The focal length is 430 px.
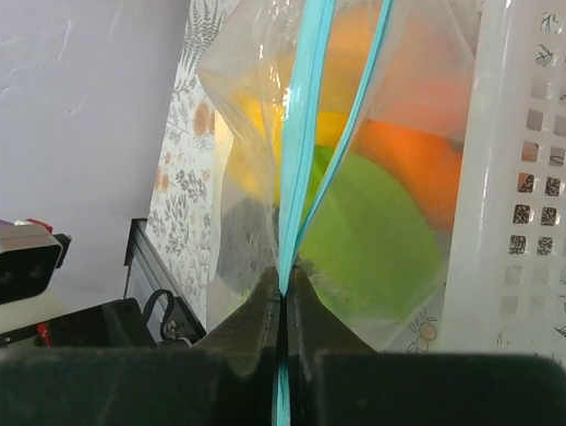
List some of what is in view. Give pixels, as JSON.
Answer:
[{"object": "zipper", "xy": [300, 152]}]

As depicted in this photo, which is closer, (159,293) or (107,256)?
(159,293)

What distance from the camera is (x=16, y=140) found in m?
0.598

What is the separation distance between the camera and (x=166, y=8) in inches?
24.60

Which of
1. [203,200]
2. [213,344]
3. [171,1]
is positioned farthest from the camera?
[171,1]

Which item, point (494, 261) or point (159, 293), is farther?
point (159, 293)

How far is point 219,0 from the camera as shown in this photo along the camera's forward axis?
0.530 m

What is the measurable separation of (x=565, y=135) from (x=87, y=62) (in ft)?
2.019

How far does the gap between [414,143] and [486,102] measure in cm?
8.5

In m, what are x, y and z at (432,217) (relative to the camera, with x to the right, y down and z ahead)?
(0.082, 0.003, 0.234)

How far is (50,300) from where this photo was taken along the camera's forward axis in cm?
27.6

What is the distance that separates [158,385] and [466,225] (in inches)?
5.13

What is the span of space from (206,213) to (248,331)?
1.493ft

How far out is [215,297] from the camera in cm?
49.7

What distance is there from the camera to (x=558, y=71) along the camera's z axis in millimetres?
143

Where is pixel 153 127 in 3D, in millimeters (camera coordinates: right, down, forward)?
(-208, -137, 691)

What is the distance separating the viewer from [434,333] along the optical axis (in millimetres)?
268

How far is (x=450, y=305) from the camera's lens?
14.4cm
